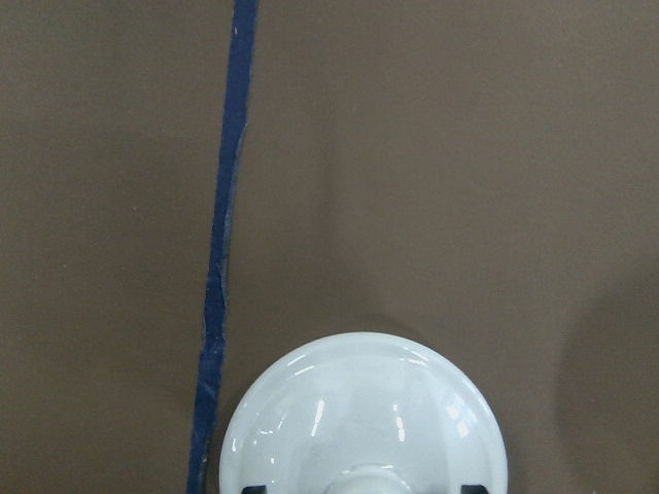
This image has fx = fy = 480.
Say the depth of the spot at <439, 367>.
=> Approx. 178 mm
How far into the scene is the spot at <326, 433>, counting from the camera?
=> Approx. 178 mm
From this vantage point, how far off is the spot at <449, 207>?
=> Approx. 189 mm
